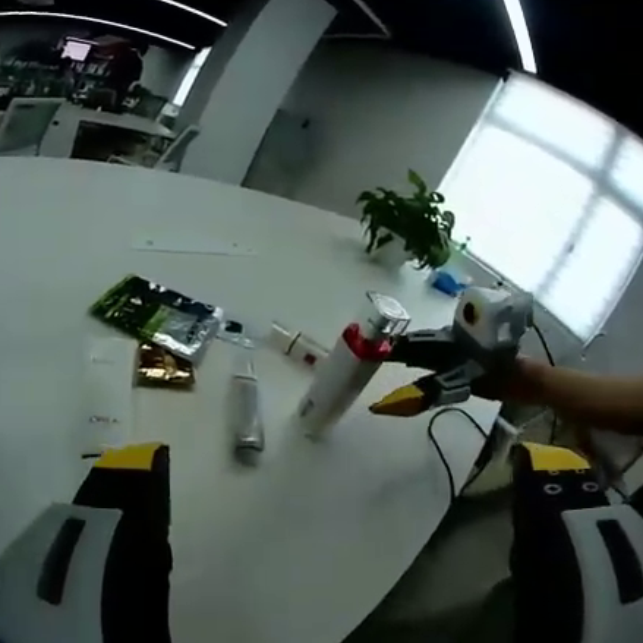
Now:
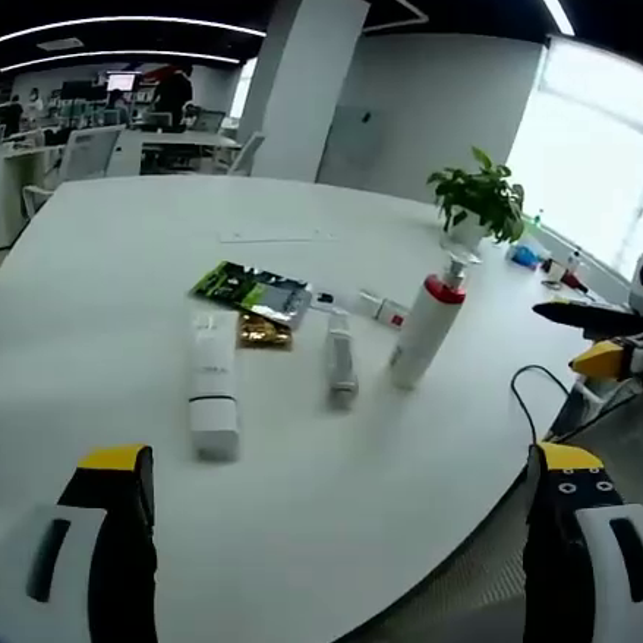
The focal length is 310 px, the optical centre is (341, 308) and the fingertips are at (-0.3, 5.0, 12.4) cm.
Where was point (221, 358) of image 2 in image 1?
[115, 400]
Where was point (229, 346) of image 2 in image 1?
[123, 385]
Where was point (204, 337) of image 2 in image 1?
[98, 373]
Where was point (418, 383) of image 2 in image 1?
[329, 433]
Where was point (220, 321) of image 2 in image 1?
[117, 352]
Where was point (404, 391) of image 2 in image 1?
[314, 443]
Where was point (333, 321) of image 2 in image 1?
[240, 359]
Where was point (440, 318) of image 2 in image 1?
[357, 374]
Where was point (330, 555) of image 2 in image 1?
[246, 624]
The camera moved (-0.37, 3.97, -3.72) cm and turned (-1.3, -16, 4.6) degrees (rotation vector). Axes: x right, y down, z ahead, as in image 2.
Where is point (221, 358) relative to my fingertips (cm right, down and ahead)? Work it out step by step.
In image 1: (115, 400)
Lens distortion: too large to triangulate
Depth by eye ≈ 27.6 cm
Right of the camera ≈ -11.3 cm
Down from the camera ≈ 4.7 cm
Offset = (right, down, depth) - fingertips = (-11.3, 4.7, 27.6) - (-0.3, 5.0, 12.4) = (-11.0, -0.3, 15.2) cm
If I closed now, would that point be between the fingertips? no
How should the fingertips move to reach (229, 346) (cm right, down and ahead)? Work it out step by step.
In image 1: (123, 385)
Lens distortion: too large to triangulate
Depth by eye ≈ 30.9 cm
Right of the camera ≈ -11.8 cm
Down from the camera ≈ 4.0 cm
Offset = (right, down, depth) - fingertips = (-11.8, 4.0, 30.9) - (-0.3, 5.0, 12.4) = (-11.5, -1.0, 18.5) cm
If I closed now, would that point be between the fingertips? no
